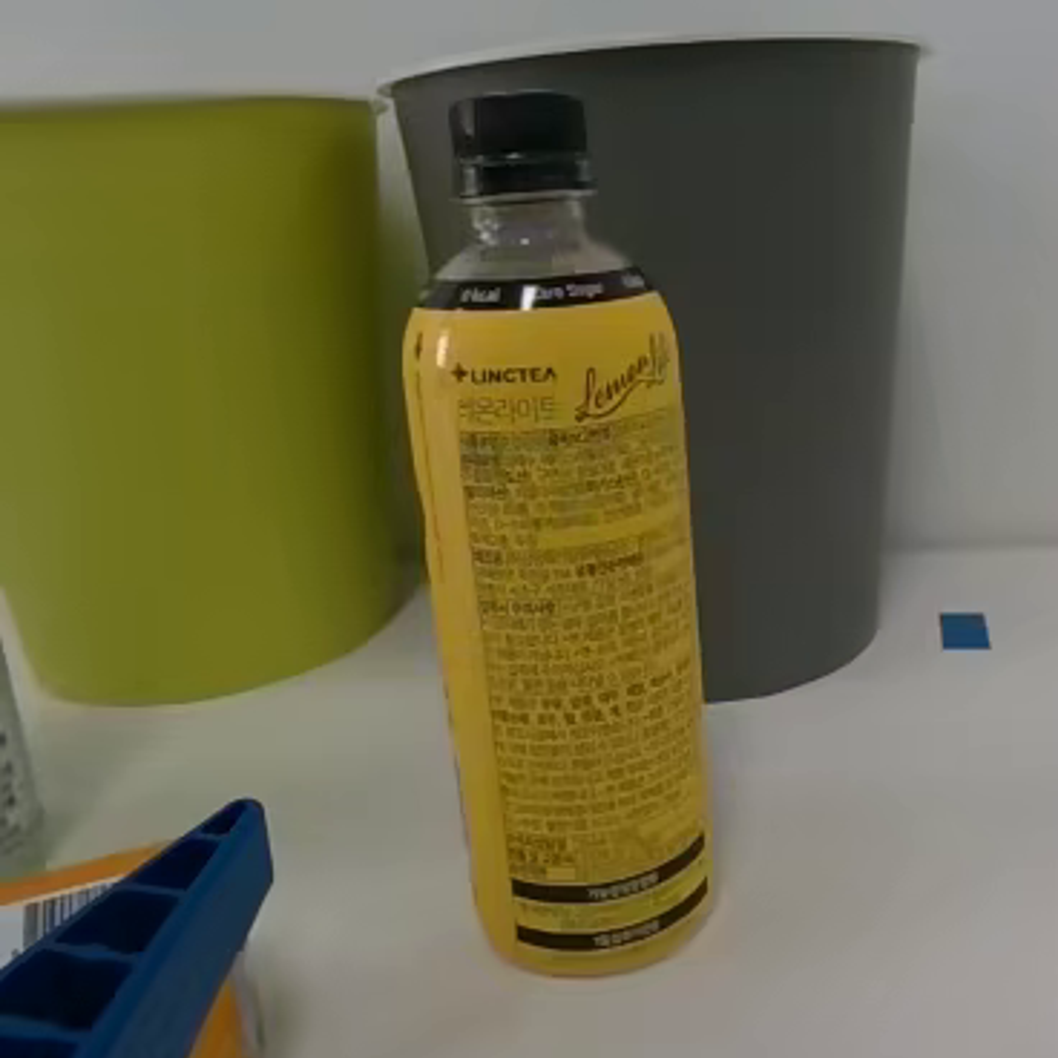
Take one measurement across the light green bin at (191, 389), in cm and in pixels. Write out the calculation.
Physical size ≈ 22.8 cm
Opposite edges: (195, 98), (213, 696)
Size in pixels = sqrt((213 - 195)^2 + (696 - 98)^2) = 598 px
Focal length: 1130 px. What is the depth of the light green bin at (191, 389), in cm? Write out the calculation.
Depth = focal length * physical size / size in pixels = 1130 * 22.8 / 598 = 43.1 cm
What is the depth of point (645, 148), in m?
0.346
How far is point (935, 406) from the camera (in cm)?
55.2
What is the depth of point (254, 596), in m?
0.448
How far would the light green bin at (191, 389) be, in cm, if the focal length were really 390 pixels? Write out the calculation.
Depth = focal length * physical size / size in pixels = 390 * 22.8 / 598 = 14.9 cm
